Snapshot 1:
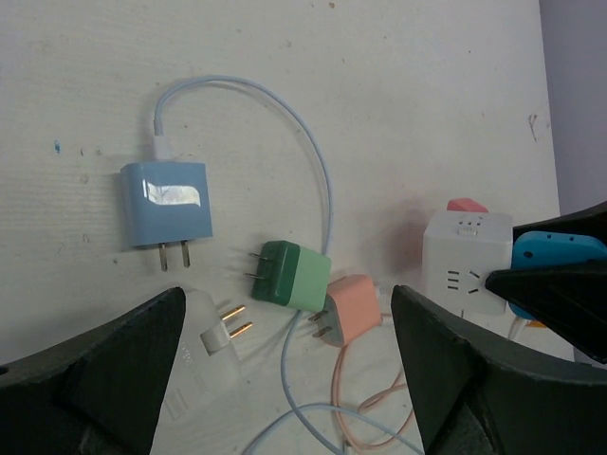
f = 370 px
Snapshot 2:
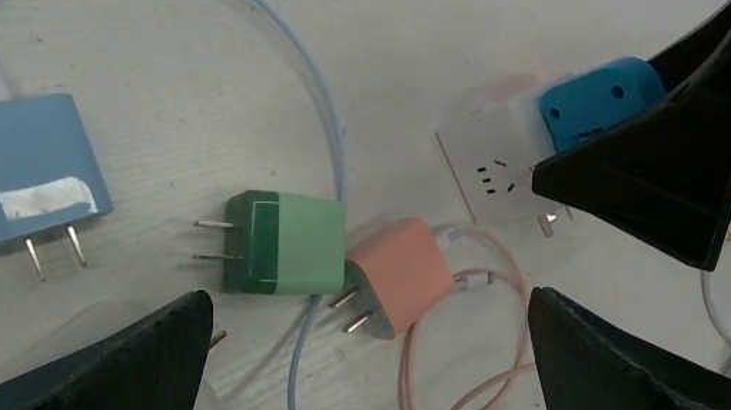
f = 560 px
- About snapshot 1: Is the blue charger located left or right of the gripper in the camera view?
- Left.
